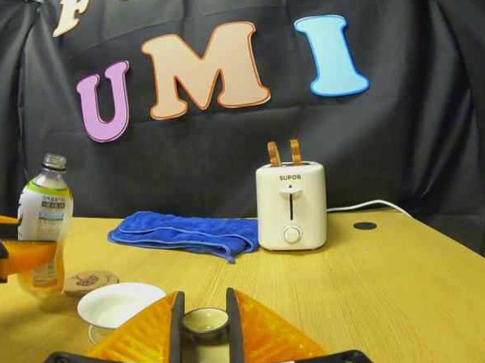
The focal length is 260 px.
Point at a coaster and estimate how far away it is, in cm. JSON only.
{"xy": [89, 283], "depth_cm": 34.0}
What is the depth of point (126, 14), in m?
0.848
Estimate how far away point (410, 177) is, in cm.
52.4
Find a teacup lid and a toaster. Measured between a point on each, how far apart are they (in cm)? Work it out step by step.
Teacup lid: pixel (205, 321), depth ≈ 11.7 cm
Toaster: pixel (290, 204), depth ≈ 42.1 cm
Gap in the image plane ≈ 14.5 cm
Depth gap = 42.1 − 11.7 = 30.4 cm
Total distance = √(gap in the image plane² + depth gap²) = √(14.5² + 30.4²) = 33.7 cm
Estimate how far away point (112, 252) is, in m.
0.504
